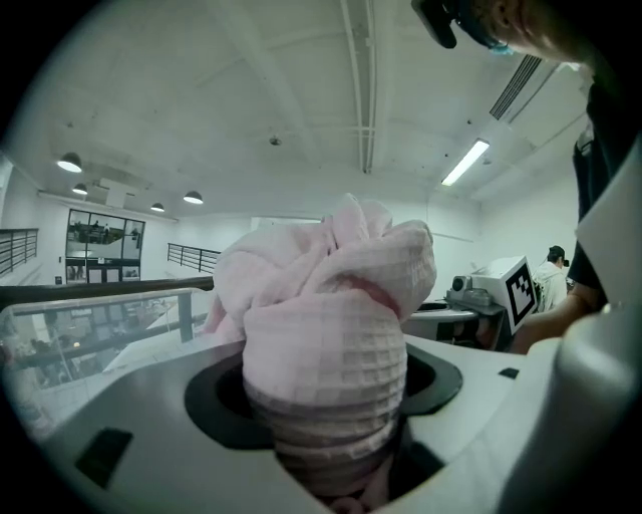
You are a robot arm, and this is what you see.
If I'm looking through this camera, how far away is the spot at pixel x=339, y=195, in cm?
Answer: 330.7 centimetres
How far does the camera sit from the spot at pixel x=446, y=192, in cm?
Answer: 274.5 centimetres
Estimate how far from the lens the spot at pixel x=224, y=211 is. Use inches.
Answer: 160.9 inches
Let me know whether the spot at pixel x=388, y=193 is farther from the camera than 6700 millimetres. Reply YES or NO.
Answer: NO
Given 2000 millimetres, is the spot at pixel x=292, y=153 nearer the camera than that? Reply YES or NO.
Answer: NO
